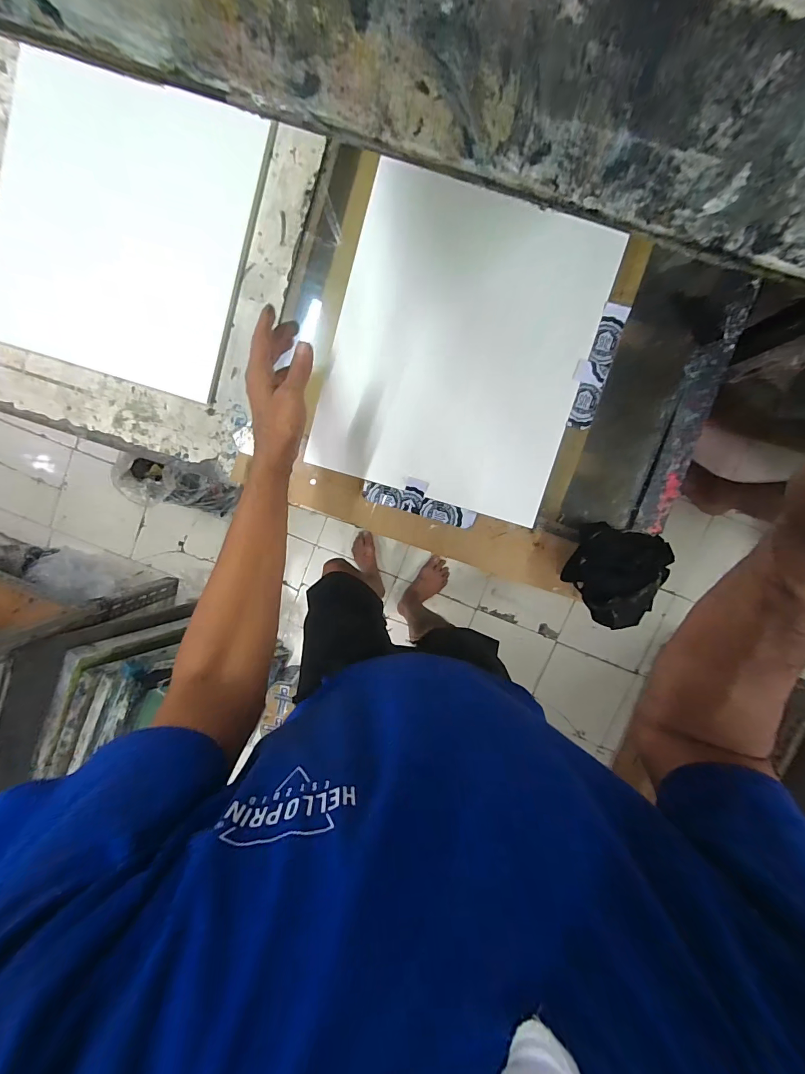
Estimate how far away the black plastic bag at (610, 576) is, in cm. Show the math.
Edges: (647, 533), (601, 626)
Actual span ≈ 13.3 cm
Apparent span = √((647 − 601)² + (626 − 533)²) = 104 px
Focal length ≈ 390 px
Depth = focal length × actual span ÷ apparent span = 390 × 13.3 ÷ 104 = 49.9 cm
